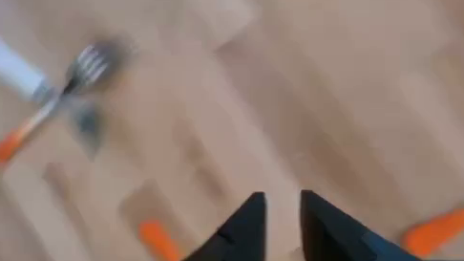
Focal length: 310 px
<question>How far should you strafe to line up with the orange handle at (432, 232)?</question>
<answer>Right: 9.9 centimetres.</answer>
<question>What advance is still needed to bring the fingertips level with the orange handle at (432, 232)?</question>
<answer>About 6.3 centimetres.</answer>
